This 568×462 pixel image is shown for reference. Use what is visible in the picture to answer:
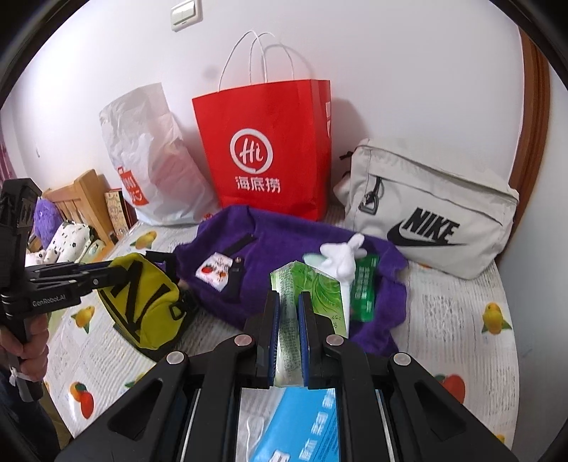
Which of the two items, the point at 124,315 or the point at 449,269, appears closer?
the point at 124,315

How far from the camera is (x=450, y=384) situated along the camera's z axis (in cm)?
17.8

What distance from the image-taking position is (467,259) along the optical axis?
0.276 metres

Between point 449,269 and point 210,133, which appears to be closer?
point 449,269

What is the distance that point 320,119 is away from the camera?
30.8cm

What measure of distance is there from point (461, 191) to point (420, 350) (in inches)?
9.72

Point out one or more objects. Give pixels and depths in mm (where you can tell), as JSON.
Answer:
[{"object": "green tissue pack", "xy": [326, 296], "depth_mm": 142}, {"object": "wooden headboard", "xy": [82, 199]}]

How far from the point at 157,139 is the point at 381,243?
45.0 centimetres

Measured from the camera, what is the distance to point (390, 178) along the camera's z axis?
31.0cm

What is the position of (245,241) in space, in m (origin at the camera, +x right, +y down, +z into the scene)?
(-0.082, -0.001, 0.407)

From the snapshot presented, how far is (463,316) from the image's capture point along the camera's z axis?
9.73 inches

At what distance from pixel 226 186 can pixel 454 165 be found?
0.433m

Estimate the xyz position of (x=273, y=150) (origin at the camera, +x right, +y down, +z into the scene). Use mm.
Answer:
(-24, -149, 335)

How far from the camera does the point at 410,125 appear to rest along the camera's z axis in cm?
34.8

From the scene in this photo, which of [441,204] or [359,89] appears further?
[359,89]

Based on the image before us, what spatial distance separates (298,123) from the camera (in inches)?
11.57

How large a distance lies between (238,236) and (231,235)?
0.016 m

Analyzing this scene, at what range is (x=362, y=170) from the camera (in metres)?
0.346
